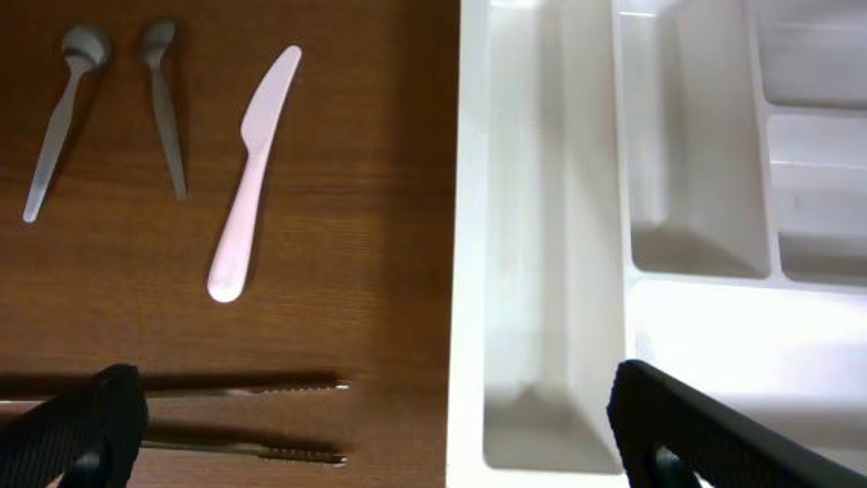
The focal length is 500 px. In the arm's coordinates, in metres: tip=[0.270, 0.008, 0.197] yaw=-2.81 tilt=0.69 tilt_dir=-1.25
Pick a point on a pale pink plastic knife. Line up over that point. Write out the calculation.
Pale pink plastic knife: pixel (229, 269)
Going straight down, the gripper lands at: (371, 350)
Gap right in the picture ~ -0.087 m
Gap up in the picture ~ 0.047 m
Picture right, in the arm's axes = (cos(yaw), sin(yaw)) = (cos(-2.81), sin(-2.81)) = (-0.946, -0.326)
Picture up, in the arm's axes = (-sin(yaw), cos(yaw)) = (0.326, -0.946)
Move = gap right * picture right + gap up * picture up = -0.087 * (-0.946, -0.326) + 0.047 * (0.326, -0.946) = (0.098, -0.016) m
Target = tip + move = (0.270, 0.008) + (0.098, -0.016) = (0.368, -0.008) m
Distance to move = sqrt(0.098**2 + (-0.016)**2) = 0.099 m
Already lined up (within 0.02 m)? 0.099 >= 0.02, so no
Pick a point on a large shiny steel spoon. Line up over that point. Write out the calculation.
Large shiny steel spoon: pixel (86, 46)
Going straight down, the gripper lands at: (371, 350)
Gap right in the picture ~ -0.191 m
Gap up in the picture ~ 0.191 m
Picture right, in the arm's axes = (cos(yaw), sin(yaw)) = (cos(-2.81), sin(-2.81)) = (-0.946, -0.326)
Picture up, in the arm's axes = (-sin(yaw), cos(yaw)) = (0.326, -0.946)
Move = gap right * picture right + gap up * picture up = -0.191 * (-0.946, -0.326) + 0.191 * (0.326, -0.946) = (0.243, -0.118) m
Target = tip + move = (0.270, 0.008) + (0.243, -0.118) = (0.513, -0.110) m
Distance to move = sqrt(0.243**2 + (-0.118)**2) = 0.270 m
Already lined up (within 0.02 m)? 0.270 >= 0.02, so no
